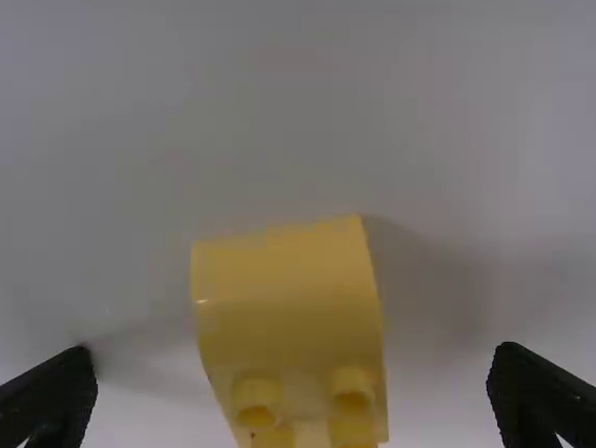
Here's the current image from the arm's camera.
<question>Who's farther from the camera here, point [149, 320] or point [67, 84]?
1) point [149, 320]
2) point [67, 84]</question>
<answer>1</answer>
<question>How far are point [280, 26] and point [169, 284] from each other?
1) 32 millimetres
2) 57 millimetres
3) 101 millimetres</question>
<answer>2</answer>
<question>Range to point [169, 284]?
1) 89 millimetres
2) 137 millimetres
3) 58 millimetres
4) 210 millimetres</question>
<answer>1</answer>
<question>Please report the distance between the lens and point [312, 172].
1) 166 millimetres
2) 76 millimetres
3) 362 millimetres</question>
<answer>2</answer>
<question>Guess how far point [422, 2] is from the lens.
1) 102 millimetres
2) 61 millimetres</question>
<answer>2</answer>
<question>Less than 40 millimetres between the lens and point [280, 26]?
1) Yes
2) No</question>
<answer>2</answer>
<question>Report the depth value at point [288, 403].
1) 84 millimetres
2) 176 millimetres</question>
<answer>1</answer>
